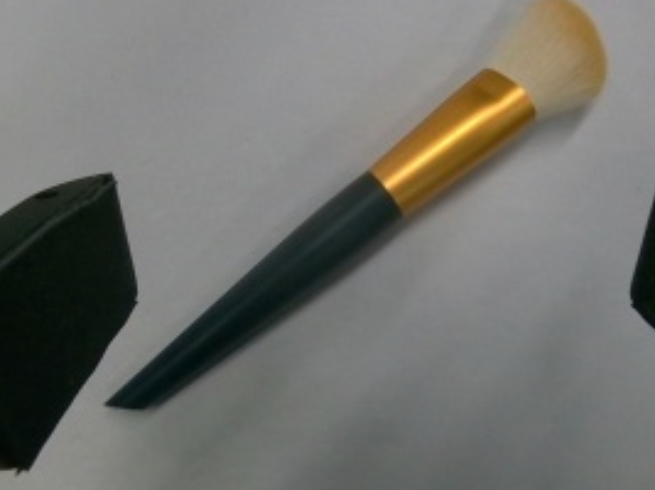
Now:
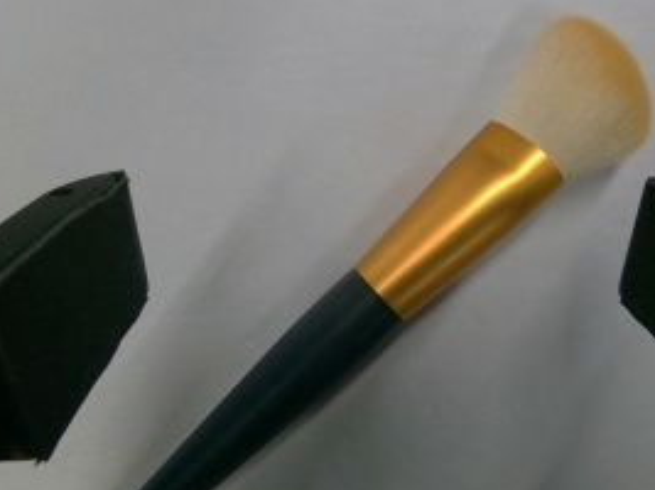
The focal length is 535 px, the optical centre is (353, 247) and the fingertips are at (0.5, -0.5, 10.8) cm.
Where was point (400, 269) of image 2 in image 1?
[406, 170]
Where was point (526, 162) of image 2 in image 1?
[509, 95]
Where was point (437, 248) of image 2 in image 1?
[437, 156]
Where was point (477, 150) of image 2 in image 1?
[471, 87]
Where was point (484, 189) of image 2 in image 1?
[476, 114]
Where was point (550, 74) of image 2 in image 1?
[530, 32]
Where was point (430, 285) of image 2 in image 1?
[429, 185]
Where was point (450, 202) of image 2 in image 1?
[448, 122]
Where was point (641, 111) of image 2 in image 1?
[597, 60]
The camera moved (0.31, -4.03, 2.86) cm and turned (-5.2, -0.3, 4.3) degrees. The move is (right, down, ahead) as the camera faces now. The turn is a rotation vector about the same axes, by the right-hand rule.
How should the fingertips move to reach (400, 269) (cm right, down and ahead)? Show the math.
Match in image 1: (406, 170)
Lens distortion: small
Without the rotation = (406, 170) rotated by (5.2, 0.3, -4.3) degrees = (402, 116)
Shift in y = 116 - 269 = -153 px
Pixels from centre = 116 - 247 = -131 px
Depth = (focal length * move down - pixels from centre * move ahead) / shift = (535 * (-4.03) - (-131) * 2.86) / (-153) = (-2156.05 - (-374.66)) / (-153) = -1781.39 / (-153) = 11.6 cm
Right of the camera = (x - centre x) * depth / focal length = (400 - 353) * 11.6 / 535 = 1.0 cm
Down from the camera = (y - centre y) * depth / focal length = (269 - 247) * 11.6 / 535 = 0.5 cm
From the fingertips = (right, down, depth) - fingertips = (1.0, 0.5, 11.6) - (0.5, -0.5, 10.8) = (0.5, 1.0, 0.8) cm
Between the fingers? maybe
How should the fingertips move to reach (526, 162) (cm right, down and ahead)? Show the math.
Match in image 1: (509, 95)
Lens distortion: small
Without the rotation = (509, 95) rotated by (5.2, 0.3, -4.3) degrees = (503, 29)
Shift in y = 29 - 162 = -133 px
Pixels from centre = 29 - 247 = -218 px
Depth = (focal length * move down - pixels from centre * move ahead) / shift = (535 * (-4.03) - (-218) * 2.86) / (-133) = (-2156.05 - (-623.48)) / (-133) = -1532.57 / (-133) = 11.5 cm
Right of the camera = (x - centre x) * depth / focal length = (526 - 353) * 11.5 / 535 = 3.7 cm
Down from the camera = (y - centre y) * depth / focal length = (162 - 247) * 11.5 / 535 = -1.8 cm
From the fingertips = (right, down, depth) - fingertips = (3.7, -1.8, 11.5) - (0.5, -0.5, 10.8) = (3.2, -1.3, 0.7) cm
Between the fingers? maybe
